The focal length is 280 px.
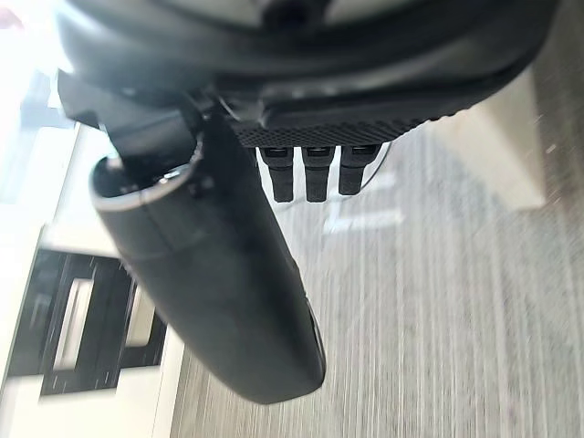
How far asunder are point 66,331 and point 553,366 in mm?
1498

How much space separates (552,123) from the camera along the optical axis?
57.3cm

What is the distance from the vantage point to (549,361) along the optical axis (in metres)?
0.50

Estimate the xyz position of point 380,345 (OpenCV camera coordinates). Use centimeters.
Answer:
(23.2, 33.7, 75.6)

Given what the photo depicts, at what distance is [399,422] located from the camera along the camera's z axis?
0.68 metres

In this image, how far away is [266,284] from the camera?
5.6 cm

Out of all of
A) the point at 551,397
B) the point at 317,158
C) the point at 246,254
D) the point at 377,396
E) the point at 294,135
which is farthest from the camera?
the point at 377,396

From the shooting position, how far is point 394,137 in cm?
8.4

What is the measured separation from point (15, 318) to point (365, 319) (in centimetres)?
136.9

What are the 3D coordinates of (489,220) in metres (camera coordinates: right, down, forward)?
(0.441, -0.004, 0.628)

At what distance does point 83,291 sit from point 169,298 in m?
1.35

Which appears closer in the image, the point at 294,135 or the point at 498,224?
the point at 294,135

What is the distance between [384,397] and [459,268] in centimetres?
38.5

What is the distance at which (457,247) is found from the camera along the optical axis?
2.190 ft

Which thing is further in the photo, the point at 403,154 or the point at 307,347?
the point at 403,154

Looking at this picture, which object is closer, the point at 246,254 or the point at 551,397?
the point at 246,254

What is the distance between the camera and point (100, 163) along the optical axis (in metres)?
0.05

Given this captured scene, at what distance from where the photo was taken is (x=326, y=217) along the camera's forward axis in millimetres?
1015

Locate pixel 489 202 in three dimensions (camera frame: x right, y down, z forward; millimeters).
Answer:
(446, -46, 636)

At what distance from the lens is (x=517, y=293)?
1.847 ft

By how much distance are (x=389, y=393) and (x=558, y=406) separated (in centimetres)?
34.8

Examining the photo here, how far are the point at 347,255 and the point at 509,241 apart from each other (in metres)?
0.43

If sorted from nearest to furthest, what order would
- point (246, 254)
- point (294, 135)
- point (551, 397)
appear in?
point (246, 254)
point (294, 135)
point (551, 397)
